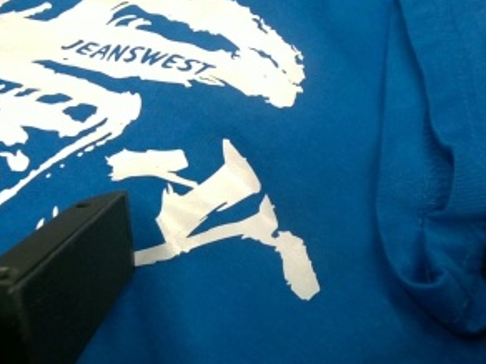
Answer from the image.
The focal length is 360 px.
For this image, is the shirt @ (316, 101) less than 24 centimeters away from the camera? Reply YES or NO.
YES
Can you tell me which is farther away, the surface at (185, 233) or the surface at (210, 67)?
surface at (210, 67)
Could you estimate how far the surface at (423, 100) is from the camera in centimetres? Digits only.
9.7
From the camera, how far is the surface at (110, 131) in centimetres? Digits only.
9.9
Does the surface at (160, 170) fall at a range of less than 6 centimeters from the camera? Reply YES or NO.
NO
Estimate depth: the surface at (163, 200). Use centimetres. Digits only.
9.0
